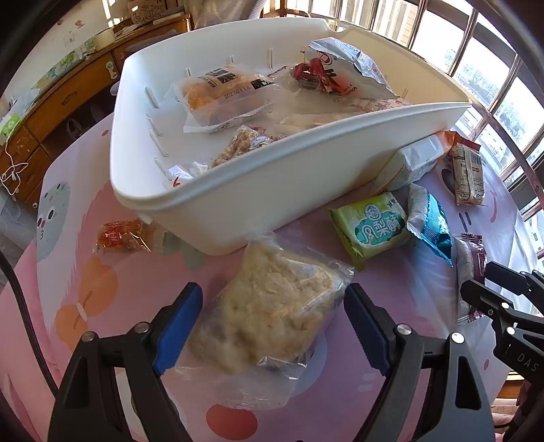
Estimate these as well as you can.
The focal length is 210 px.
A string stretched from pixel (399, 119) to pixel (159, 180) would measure 13.8 cm.
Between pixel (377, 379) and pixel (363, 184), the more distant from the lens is pixel (363, 184).
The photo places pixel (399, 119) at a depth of 7.7 cm.
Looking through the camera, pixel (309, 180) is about 9.4 cm away.
